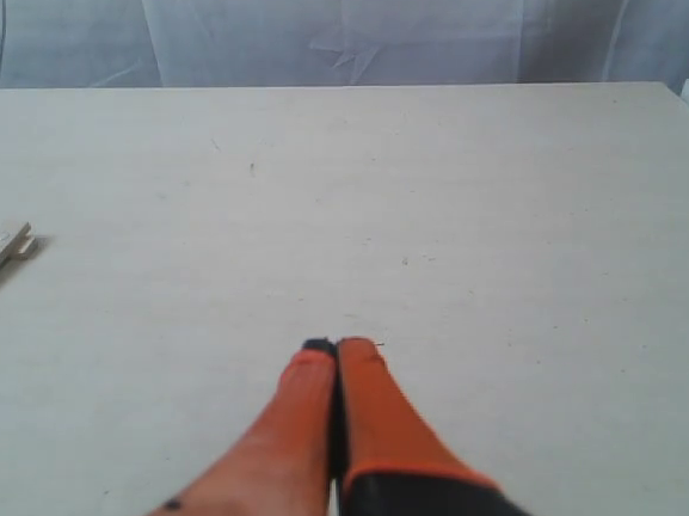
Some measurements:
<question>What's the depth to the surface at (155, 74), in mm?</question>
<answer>776</answer>
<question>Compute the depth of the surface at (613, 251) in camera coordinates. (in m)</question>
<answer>0.419</answer>
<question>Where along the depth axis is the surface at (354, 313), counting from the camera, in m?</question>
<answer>0.376</answer>
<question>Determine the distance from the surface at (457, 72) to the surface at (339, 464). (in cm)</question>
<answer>70.9</answer>
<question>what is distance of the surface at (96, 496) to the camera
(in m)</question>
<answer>0.285</answer>
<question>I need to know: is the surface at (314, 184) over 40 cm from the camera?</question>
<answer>yes</answer>
